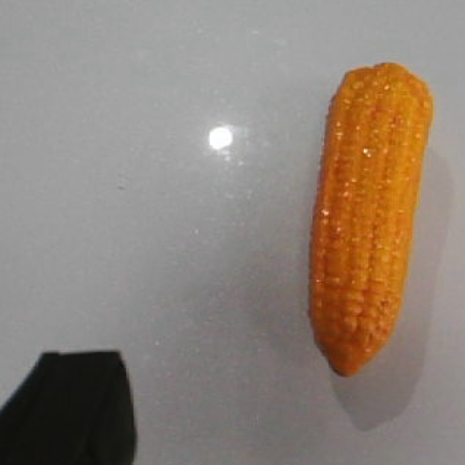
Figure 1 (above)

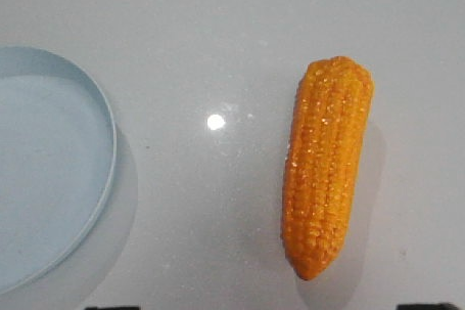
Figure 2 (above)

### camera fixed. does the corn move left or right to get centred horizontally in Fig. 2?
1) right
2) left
2

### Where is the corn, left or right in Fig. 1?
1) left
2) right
2

